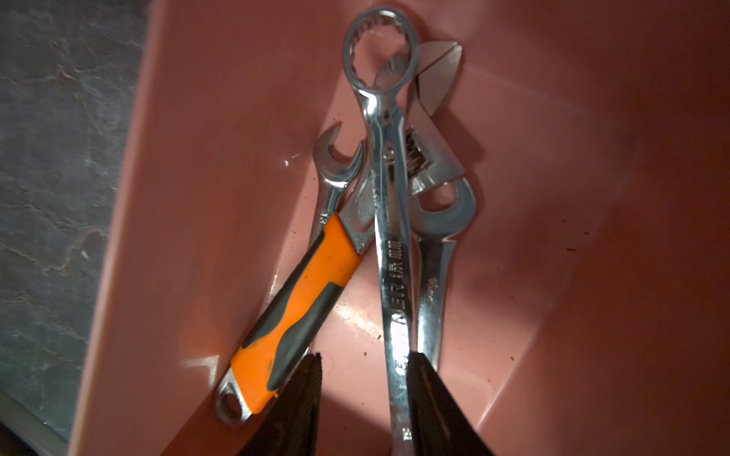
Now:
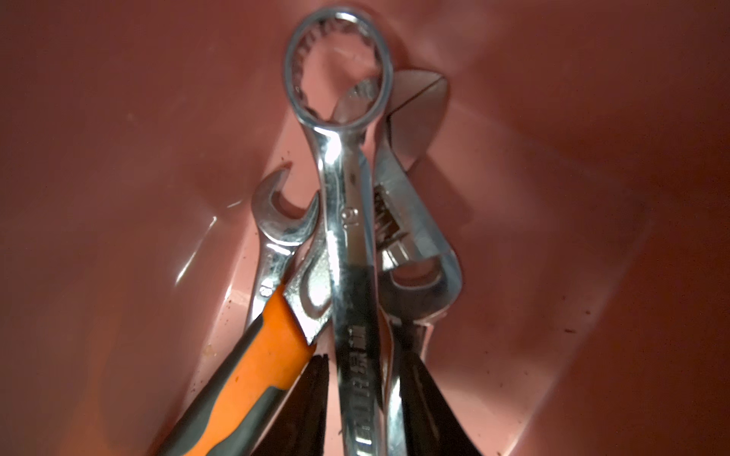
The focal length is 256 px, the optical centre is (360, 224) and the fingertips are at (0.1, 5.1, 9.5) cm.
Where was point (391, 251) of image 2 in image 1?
[420, 178]
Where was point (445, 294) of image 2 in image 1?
[462, 217]
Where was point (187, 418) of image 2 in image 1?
[271, 306]
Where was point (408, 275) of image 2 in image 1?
[432, 201]
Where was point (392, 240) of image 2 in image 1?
[421, 169]
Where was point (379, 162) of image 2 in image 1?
[411, 111]
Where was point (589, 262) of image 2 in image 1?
[586, 190]
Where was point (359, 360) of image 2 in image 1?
[396, 268]
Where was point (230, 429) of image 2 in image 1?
[301, 314]
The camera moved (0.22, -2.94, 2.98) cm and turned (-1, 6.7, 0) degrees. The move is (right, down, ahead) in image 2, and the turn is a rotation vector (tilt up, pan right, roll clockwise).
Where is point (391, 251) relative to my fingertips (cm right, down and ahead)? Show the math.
Same point in image 1: (420, 178)
Lens distortion: small
Corrected for the turn = (420, 178) rotated by (1, -6.7, 0) degrees = (389, 174)
Parallax in y = 174 - 251 = -77 px
Pixels from centre = 174 - 224 = -50 px
Depth = (focal length · move down - pixels from centre · move ahead) / parallax = (256 · (-2.94) - (-50) · 2.98) / (-77) = (-752.64 - (-149)) / (-77) = -603.64 / (-77) = 7.8 cm
Right of the camera = (x - centre x) · depth / focal length = (391 - 360) · 7.8 / 256 = 0.9 cm
Down from the camera = (y - centre y) · depth / focal length = (251 - 224) · 7.8 / 256 = 0.8 cm
Offset = (right, down, depth) - fingertips = (0.9, 0.8, 7.8) - (0.1, 5.1, 9.5) = (0.8, -4.3, -1.7) cm
Between the fingers? no
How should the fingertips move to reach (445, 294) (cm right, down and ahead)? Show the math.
Same point in image 1: (462, 217)
Lens distortion: small
Corrected for the turn = (462, 217) rotated by (1, -6.7, 0) degrees = (429, 213)
Parallax in y = 213 - 294 = -81 px
Pixels from centre = 213 - 224 = -11 px
Depth = (focal length · move down - pixels from centre · move ahead) / parallax = (256 · (-2.94) - (-11) · 2.98) / (-81) = (-752.64 - (-32.78)) / (-81) = -719.86 / (-81) = 8.9 cm
Right of the camera = (x - centre x) · depth / focal length = (445 - 360) · 8.9 / 256 = 3.0 cm
Down from the camera = (y - centre y) · depth / focal length = (294 - 224) · 8.9 / 256 = 2.4 cm
Offset = (right, down, depth) - fingertips = (3.0, 2.4, 8.9) - (0.1, 5.1, 9.5) = (2.9, -2.7, -0.6) cm
Between the fingers? no
